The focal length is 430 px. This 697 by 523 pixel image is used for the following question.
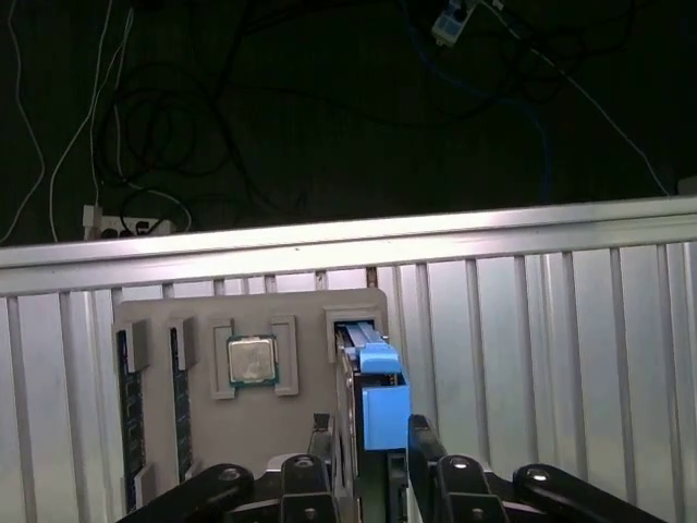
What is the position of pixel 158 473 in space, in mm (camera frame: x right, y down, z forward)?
(-144, 156, 323)

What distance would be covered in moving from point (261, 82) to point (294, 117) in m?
0.13

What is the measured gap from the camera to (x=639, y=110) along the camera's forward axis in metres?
1.20

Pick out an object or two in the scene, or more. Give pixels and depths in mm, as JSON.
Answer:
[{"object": "ribbed aluminium worktop", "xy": [524, 348], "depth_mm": 345}, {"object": "square silver processor chip", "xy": [253, 361], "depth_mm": 316}, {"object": "disk", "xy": [375, 397], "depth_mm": 180}, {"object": "pale grey plastic parts tray", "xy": [295, 309], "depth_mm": 329}]

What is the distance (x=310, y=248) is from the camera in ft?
1.11

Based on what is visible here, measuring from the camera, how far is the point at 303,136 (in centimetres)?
116.2

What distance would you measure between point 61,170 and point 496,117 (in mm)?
1194

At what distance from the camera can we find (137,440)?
0.31 m

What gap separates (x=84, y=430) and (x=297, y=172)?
0.92 m

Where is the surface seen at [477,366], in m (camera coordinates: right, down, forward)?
(0.103, 0.079, 0.344)

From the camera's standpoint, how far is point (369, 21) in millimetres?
1163

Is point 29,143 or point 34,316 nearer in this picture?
point 34,316

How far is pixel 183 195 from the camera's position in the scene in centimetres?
115.5

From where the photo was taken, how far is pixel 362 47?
116.4 cm

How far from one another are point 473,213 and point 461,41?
1.04 m

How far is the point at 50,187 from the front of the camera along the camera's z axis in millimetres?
1151

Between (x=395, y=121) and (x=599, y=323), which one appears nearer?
(x=599, y=323)
